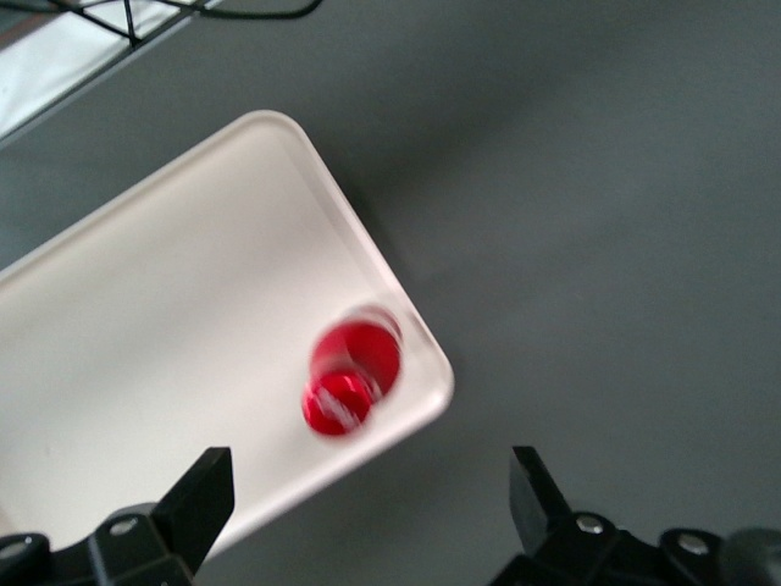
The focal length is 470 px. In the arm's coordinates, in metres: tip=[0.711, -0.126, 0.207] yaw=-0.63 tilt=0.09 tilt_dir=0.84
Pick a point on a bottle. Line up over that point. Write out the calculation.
Bottle: pixel (356, 357)
Where the gripper would land: (373, 408)
Offset right in the image: about -0.008 m
Offset up in the image: about 0.021 m
Image right, in the arm's axes = (cos(yaw), sin(yaw)) = (cos(-0.63), sin(-0.63)) = (0.808, -0.589)
Image up, in the arm's axes = (-sin(yaw), cos(yaw)) = (0.589, 0.808)
Move = offset right * image right + offset up * image up = -0.008 * (0.808, -0.589) + 0.021 * (0.589, 0.808) = (0.006, 0.022) m
Target = tip + move = (0.711, -0.126) + (0.006, 0.022) = (0.717, -0.104) m
Length of the move = sqrt(0.006^2 + 0.022^2) = 0.023 m
Already lined up (within 0.02 m)? 0.023 >= 0.02, so no
